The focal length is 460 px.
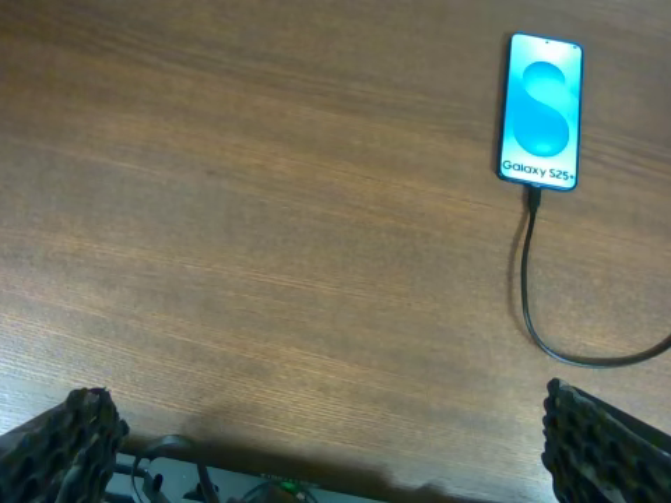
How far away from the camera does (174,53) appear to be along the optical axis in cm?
41.6

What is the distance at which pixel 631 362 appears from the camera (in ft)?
1.291

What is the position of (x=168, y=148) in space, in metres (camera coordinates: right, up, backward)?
(-0.146, 0.090, -0.397)

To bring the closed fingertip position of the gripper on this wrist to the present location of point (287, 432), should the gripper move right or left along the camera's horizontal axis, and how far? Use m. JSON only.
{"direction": "left", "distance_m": 0.037}

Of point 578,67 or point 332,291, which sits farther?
point 578,67

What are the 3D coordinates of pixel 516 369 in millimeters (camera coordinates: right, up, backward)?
(154, -100, -383)

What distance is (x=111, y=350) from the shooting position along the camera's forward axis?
35.8 cm

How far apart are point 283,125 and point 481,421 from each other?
30.7 centimetres

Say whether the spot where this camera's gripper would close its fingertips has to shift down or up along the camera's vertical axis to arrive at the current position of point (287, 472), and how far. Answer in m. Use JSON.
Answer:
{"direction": "down", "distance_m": 0.138}

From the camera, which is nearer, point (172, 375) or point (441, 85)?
point (172, 375)

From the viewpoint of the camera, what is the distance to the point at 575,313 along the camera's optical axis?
0.398 metres

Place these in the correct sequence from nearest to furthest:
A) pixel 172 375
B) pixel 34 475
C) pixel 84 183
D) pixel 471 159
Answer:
pixel 34 475
pixel 172 375
pixel 84 183
pixel 471 159

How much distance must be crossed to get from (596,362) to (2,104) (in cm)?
56.3

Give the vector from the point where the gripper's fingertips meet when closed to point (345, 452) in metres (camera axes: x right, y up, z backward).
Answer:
(0.009, -0.125, -0.262)

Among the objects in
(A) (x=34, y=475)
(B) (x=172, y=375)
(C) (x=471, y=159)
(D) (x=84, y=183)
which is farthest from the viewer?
(C) (x=471, y=159)

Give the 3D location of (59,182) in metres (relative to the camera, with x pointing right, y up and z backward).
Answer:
(-0.234, 0.059, -0.382)

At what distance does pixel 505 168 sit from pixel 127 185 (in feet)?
1.097

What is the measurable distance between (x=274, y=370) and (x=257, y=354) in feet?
0.063

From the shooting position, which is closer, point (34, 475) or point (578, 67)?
point (34, 475)

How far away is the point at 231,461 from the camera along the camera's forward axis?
34.9 cm

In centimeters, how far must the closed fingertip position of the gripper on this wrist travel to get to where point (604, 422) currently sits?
5.0

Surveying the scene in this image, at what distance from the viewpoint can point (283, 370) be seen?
366 millimetres

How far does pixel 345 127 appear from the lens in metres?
0.415

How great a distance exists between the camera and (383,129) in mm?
419

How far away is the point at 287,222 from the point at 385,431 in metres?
0.190

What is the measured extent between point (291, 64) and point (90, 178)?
206 mm

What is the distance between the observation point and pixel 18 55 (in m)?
0.403
